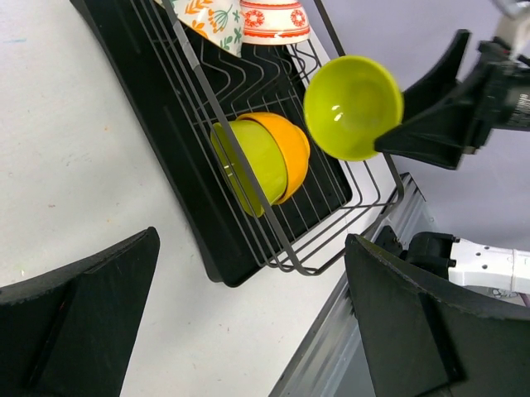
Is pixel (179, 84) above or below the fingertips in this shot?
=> above
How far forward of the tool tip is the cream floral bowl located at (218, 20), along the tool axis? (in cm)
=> 27.3cm
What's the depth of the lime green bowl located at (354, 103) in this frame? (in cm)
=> 34.5cm
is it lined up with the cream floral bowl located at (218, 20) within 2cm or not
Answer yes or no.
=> no
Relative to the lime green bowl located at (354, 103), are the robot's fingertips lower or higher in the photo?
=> lower
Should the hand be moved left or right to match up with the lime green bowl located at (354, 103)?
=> right
